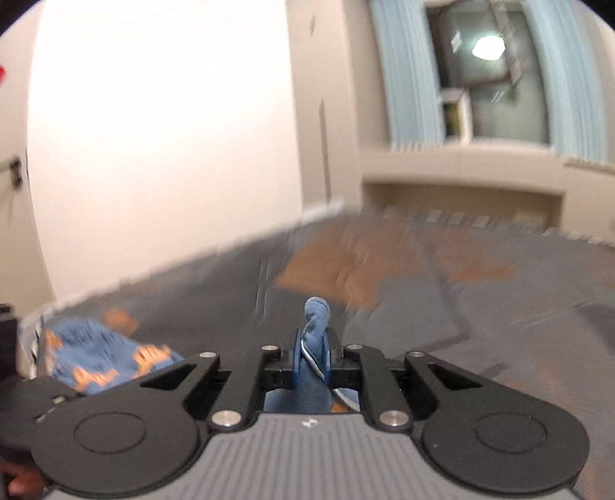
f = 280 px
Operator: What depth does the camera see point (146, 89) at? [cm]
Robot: 128.2
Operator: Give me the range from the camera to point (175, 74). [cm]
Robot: 138.2
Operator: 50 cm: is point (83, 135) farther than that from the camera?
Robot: yes
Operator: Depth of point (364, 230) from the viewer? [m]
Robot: 1.020
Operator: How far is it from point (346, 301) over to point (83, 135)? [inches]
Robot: 65.7
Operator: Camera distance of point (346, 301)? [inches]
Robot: 20.7
